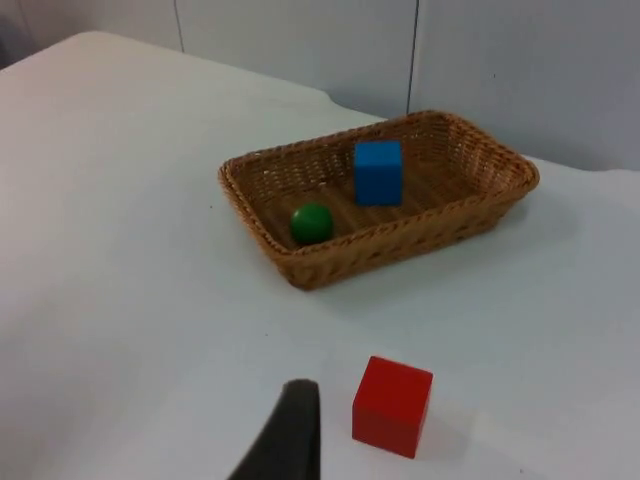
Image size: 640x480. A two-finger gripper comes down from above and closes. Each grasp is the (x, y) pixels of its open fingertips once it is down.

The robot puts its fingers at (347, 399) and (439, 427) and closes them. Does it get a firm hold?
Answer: Yes

